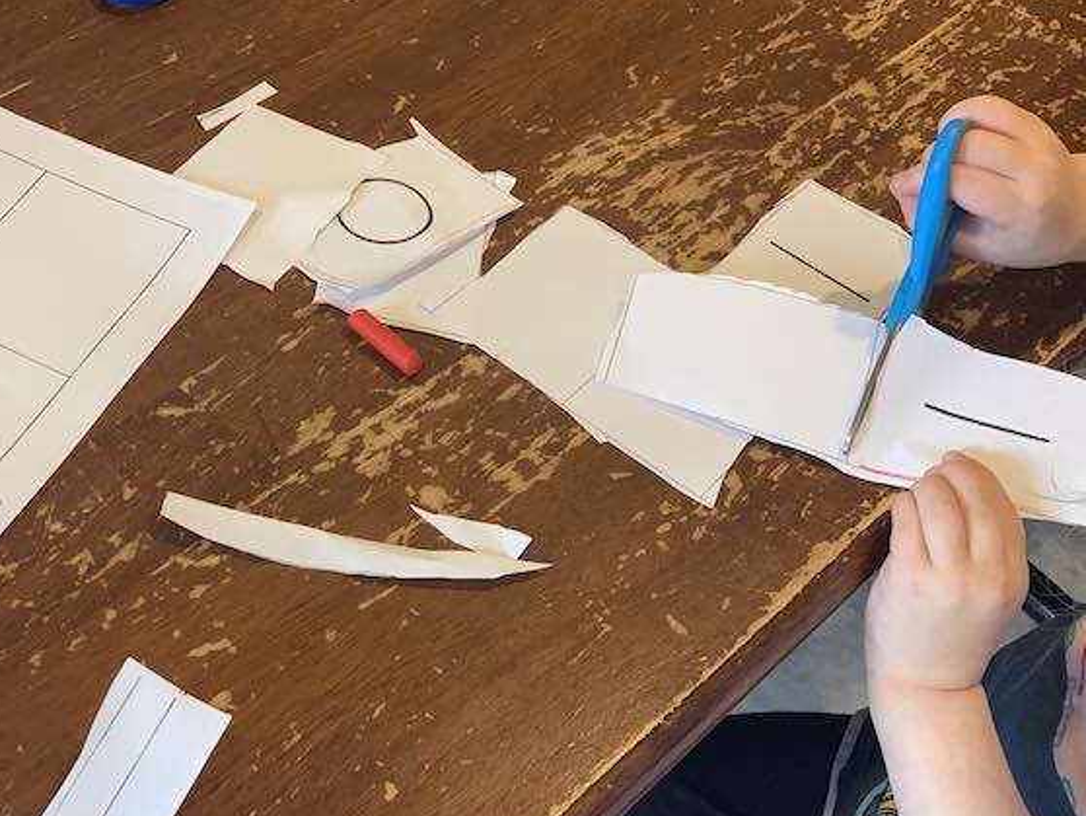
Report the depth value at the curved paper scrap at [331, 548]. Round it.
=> 84 cm
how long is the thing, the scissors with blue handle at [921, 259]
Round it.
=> 14 cm
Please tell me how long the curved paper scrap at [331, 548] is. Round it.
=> 14 cm
